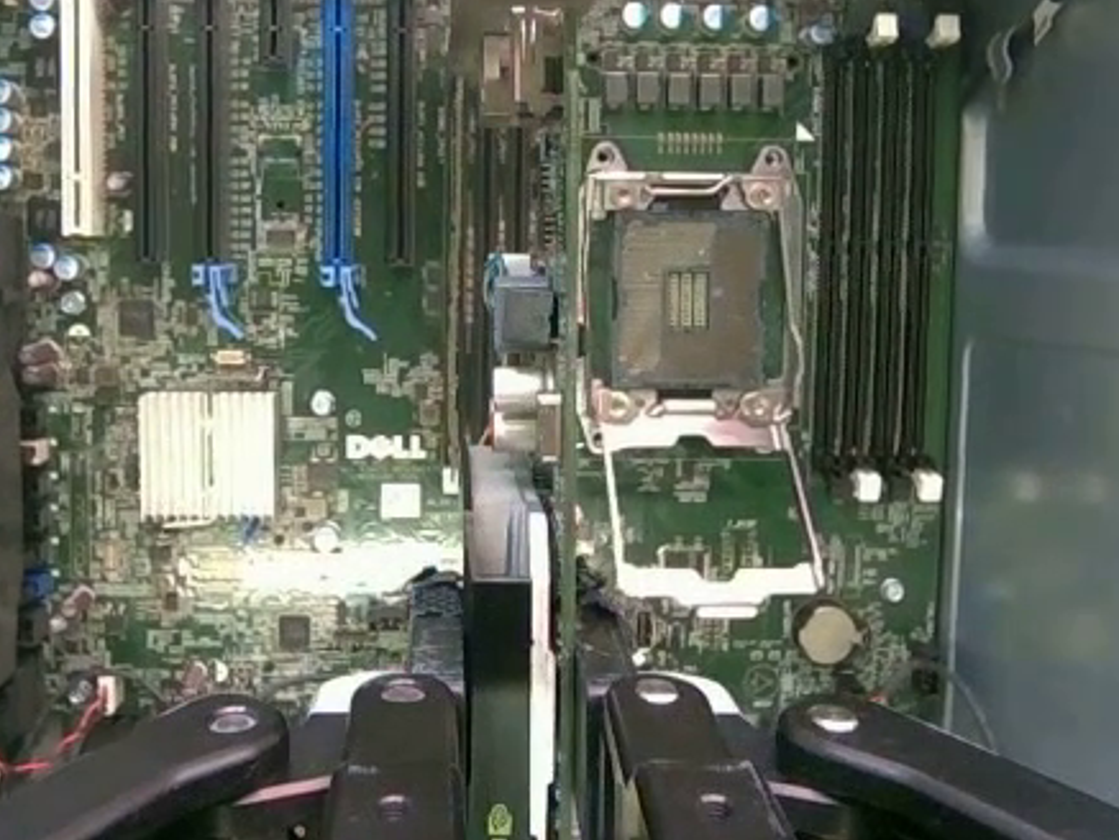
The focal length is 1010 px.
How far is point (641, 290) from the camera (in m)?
0.334
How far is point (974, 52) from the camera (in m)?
0.326
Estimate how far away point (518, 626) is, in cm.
13.0
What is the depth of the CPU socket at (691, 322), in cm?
33.3
